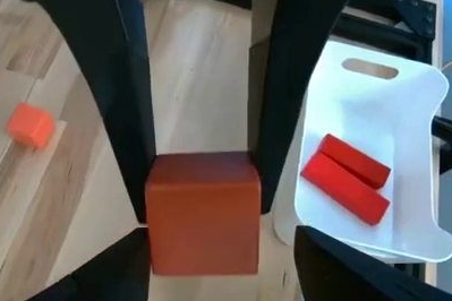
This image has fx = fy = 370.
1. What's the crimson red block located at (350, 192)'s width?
3cm.
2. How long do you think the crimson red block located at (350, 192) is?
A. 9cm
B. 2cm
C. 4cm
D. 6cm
A. 9cm
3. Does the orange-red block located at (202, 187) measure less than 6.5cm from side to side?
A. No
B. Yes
B. Yes
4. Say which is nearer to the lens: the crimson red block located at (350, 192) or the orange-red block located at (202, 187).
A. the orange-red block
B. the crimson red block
A. the orange-red block
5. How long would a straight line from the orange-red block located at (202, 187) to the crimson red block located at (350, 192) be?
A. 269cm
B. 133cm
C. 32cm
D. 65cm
C. 32cm
